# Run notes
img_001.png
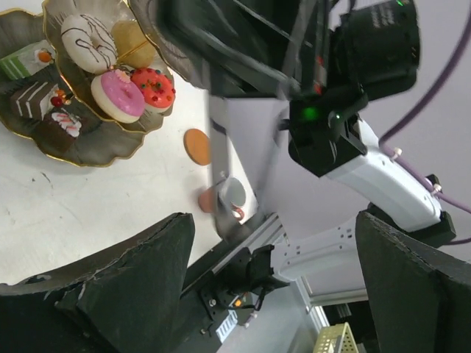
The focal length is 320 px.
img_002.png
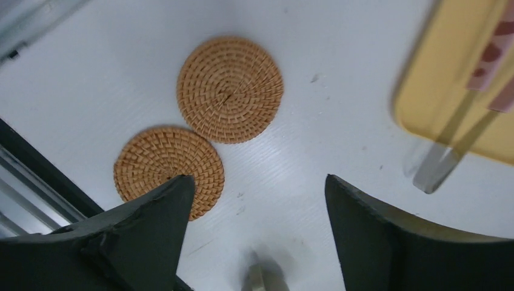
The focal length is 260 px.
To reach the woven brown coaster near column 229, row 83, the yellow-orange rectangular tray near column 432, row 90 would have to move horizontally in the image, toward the left.
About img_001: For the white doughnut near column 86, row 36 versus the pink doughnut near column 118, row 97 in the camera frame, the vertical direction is up.
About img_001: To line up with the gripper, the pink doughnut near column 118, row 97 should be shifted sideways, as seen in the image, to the right.
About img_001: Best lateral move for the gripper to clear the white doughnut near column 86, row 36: right.
